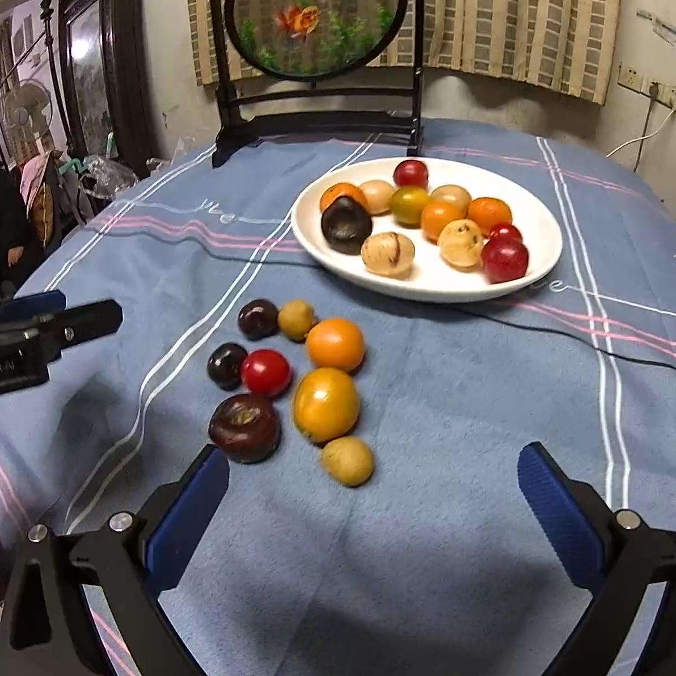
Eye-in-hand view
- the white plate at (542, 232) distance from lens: 29.6 cm
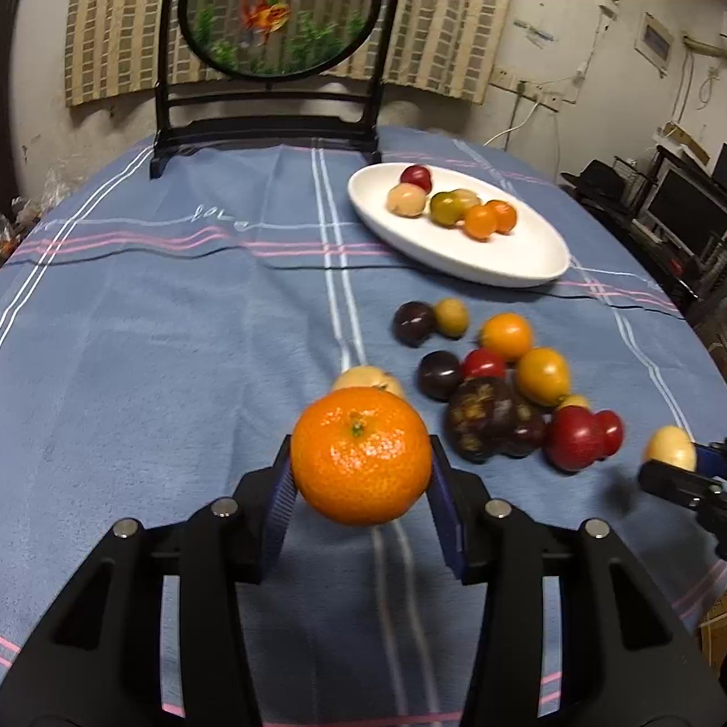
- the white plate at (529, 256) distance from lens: 34.8 cm
